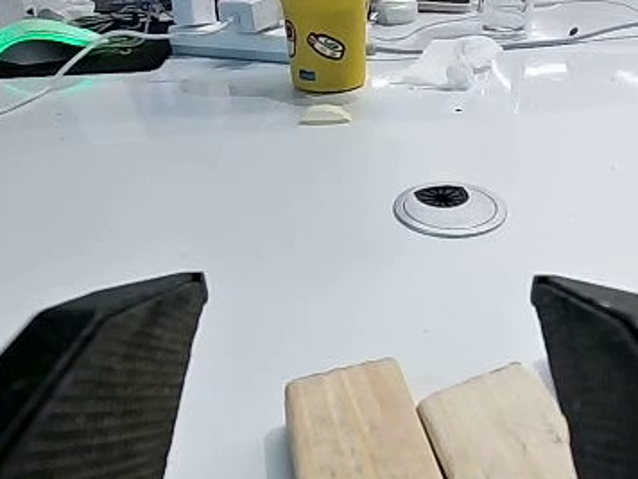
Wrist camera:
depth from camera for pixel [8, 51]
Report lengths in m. Somewhere near 0.594m.
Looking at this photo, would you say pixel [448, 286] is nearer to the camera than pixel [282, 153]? yes
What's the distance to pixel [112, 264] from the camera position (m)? It's roughly 0.255m from the lens.
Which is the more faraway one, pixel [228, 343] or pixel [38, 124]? Probably pixel [38, 124].
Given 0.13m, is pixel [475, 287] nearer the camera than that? no
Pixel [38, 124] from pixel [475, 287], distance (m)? Somewhere around 0.365m.
